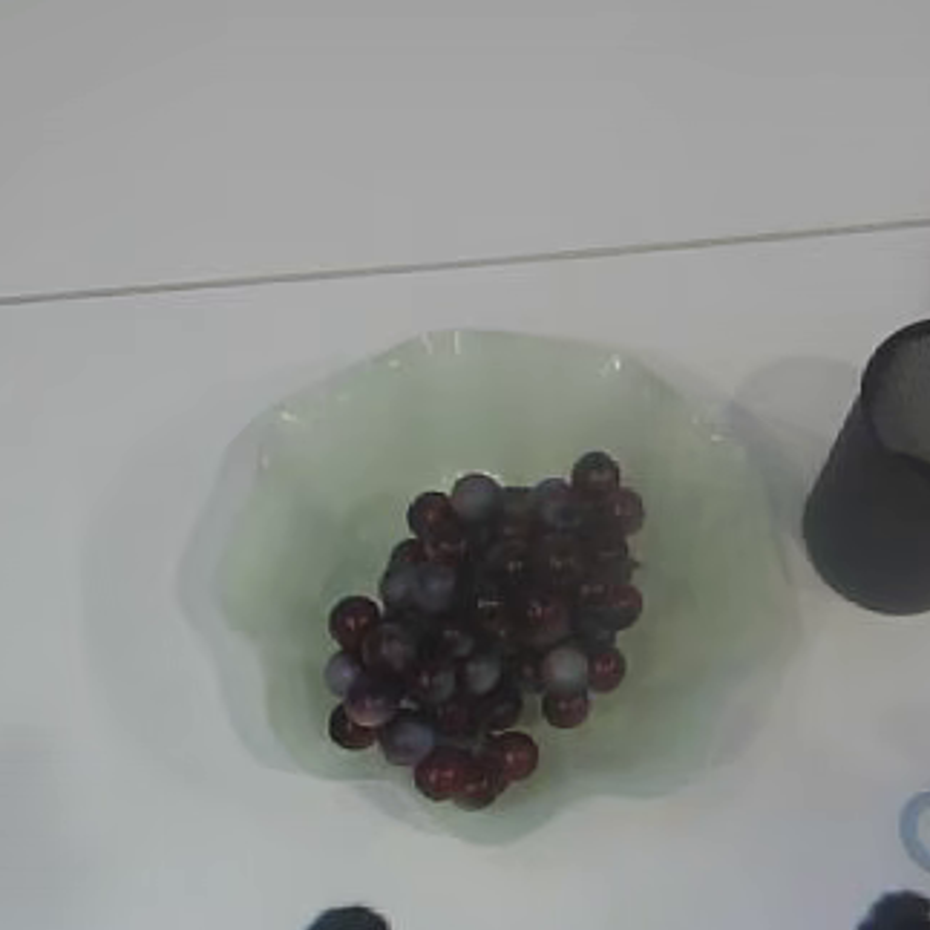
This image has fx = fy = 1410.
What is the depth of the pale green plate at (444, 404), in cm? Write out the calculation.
Actual size ≈ 21.1 cm
Opposite edges: (257, 652), (761, 497)
Size in the image = √((761 − 257)² + (652 − 497)²) = 527 px
Distance from the camera = focal length × actual size / size in the image = 1410 × 21.1 / 527 = 56.5 cm
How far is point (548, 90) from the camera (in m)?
0.73
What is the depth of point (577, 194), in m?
0.70
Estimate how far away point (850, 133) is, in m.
0.74
